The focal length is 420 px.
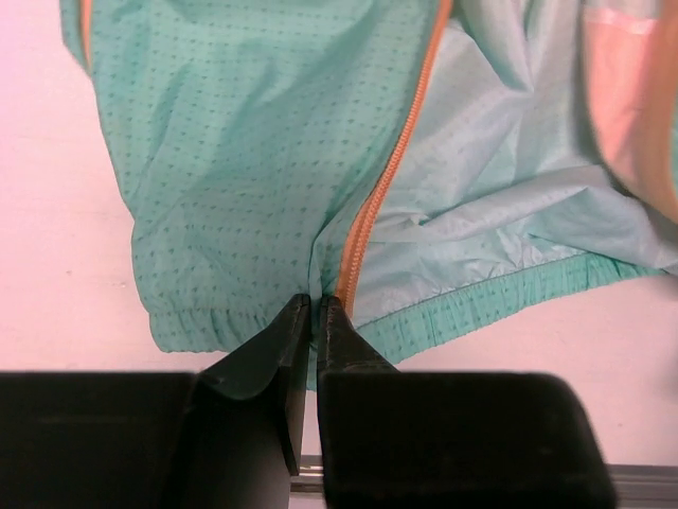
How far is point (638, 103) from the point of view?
0.229m

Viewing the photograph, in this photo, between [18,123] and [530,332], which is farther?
[530,332]

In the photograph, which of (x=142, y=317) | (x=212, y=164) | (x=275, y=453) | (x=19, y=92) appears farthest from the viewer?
(x=142, y=317)

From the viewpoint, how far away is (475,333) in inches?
12.07

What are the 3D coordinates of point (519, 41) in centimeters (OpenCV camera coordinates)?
(9.7, -11.2, 21.2)

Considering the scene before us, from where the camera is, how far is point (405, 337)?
9.32 inches

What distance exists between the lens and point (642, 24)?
227mm

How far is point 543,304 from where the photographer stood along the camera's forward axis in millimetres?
304

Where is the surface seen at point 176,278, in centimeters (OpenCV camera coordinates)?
(-7.4, 1.0, 20.0)

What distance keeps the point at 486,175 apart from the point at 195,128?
0.526 feet

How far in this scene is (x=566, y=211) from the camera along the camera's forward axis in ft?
0.787

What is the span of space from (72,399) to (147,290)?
182 mm

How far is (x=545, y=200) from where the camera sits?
0.745 feet

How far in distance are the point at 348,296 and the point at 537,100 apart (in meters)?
0.165

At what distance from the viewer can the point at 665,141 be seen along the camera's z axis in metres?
0.216

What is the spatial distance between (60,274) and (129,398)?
285 mm

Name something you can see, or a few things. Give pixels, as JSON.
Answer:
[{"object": "orange zipper", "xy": [381, 179]}]

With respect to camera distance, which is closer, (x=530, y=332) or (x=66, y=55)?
(x=66, y=55)
